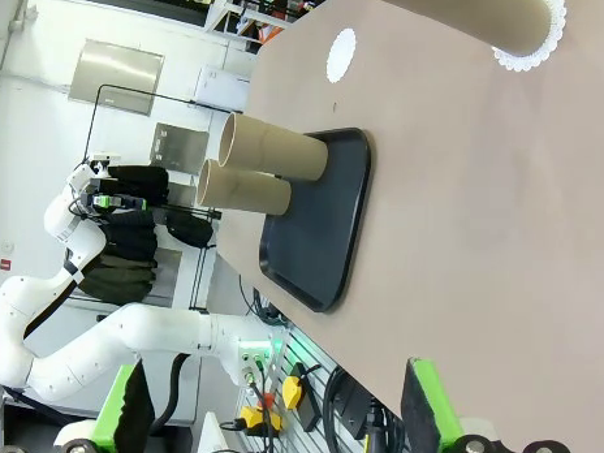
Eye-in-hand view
Query: Compute the depth of the tray @ (320, 244) in camera coordinates.
Result: 71.0 cm
Query: How far does pixel (169, 109) lie from the point of view of this shot?
Result: 427.9 cm
Query: Would you say pixel (229, 361) is behind pixel (182, 164), depth-wise, from the camera's view? (Y/N)
Result: N
Query: What distance is pixel (561, 193) from the camera at?
Result: 33.5 cm
